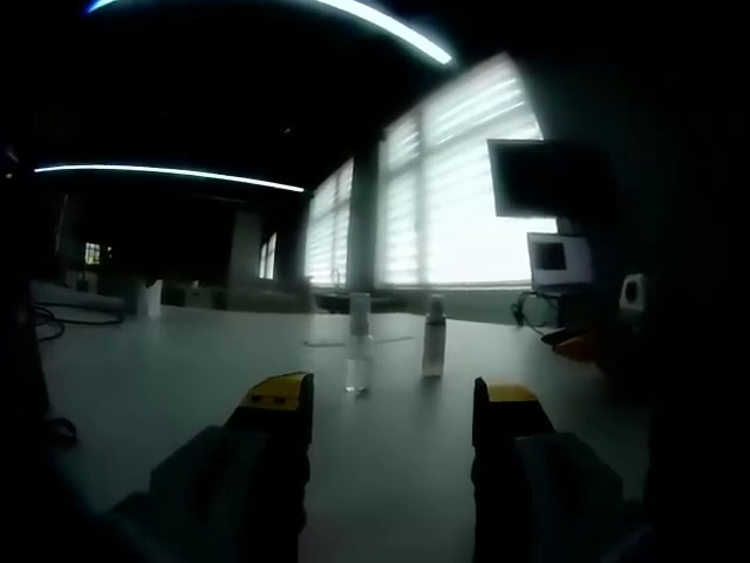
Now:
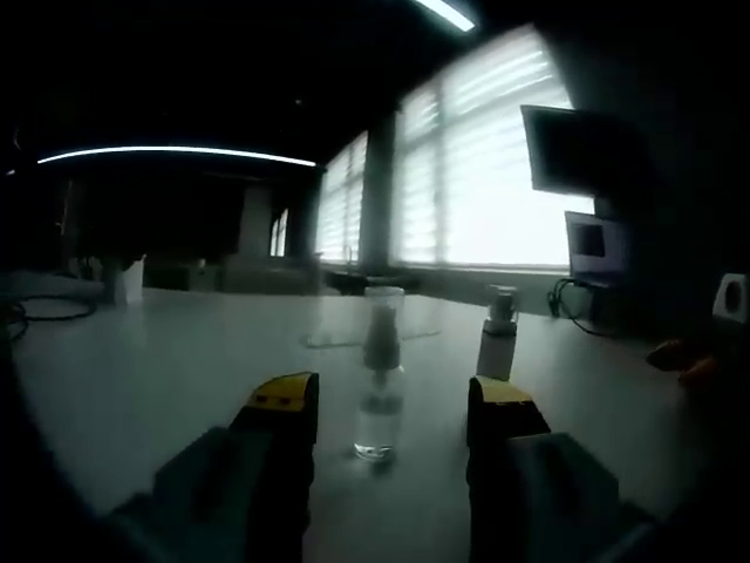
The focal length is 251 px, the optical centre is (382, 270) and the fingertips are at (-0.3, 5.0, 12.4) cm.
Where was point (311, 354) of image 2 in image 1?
[305, 365]
